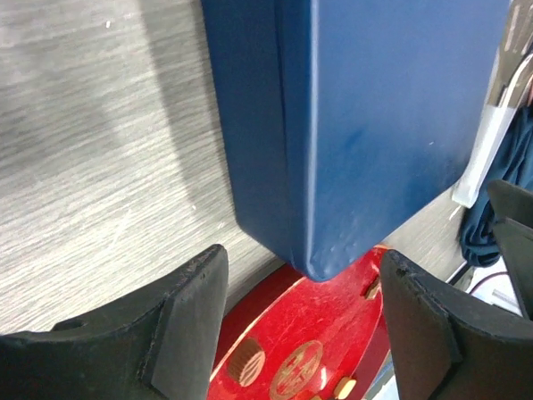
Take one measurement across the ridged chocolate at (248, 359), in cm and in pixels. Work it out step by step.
True size ≈ 3.2 cm
Edges: (232, 378), (260, 346)
Size in pixels = √((260 - 232)² + (378 - 346)²) = 43 px
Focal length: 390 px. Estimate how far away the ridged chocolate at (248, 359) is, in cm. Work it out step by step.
Distance from the camera = focal length · true size / size in pixels = 390 · 3.2 / 43 = 29.0 cm
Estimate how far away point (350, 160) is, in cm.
19.0
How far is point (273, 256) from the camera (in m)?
0.286
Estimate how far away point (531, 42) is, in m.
0.389
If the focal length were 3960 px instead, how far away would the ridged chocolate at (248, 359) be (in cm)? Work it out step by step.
Distance from the camera = focal length · true size / size in pixels = 3960 · 3.2 / 43 = 294.7 cm
